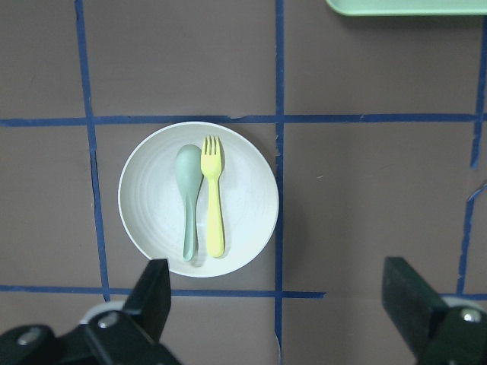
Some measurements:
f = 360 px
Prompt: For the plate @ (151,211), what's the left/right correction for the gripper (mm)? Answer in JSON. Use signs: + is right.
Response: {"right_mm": -147}

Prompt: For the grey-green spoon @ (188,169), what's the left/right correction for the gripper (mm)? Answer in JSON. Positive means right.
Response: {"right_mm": -93}

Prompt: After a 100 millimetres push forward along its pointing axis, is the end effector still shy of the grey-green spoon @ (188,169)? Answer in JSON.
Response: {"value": true}

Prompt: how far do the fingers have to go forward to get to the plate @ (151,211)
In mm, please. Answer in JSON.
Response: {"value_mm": 294}

